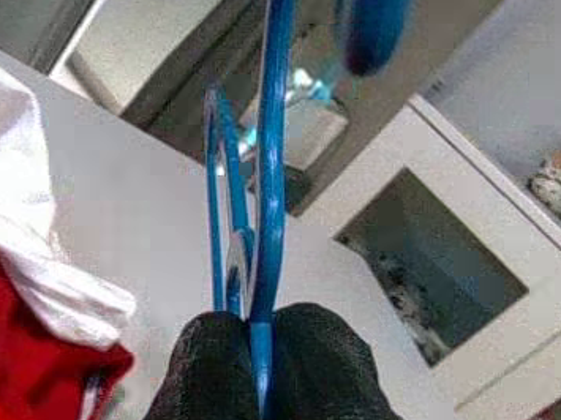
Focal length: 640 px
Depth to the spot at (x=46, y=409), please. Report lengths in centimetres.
26.7 centimetres.
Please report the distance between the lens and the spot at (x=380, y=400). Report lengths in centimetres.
7.2 centimetres.
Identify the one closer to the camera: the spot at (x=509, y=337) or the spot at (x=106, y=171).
The spot at (x=106, y=171).
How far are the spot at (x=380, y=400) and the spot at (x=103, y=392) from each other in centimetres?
25.1 centimetres.
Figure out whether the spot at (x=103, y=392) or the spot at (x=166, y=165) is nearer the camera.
The spot at (x=103, y=392).
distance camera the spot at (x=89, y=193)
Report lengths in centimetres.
46.7 centimetres.
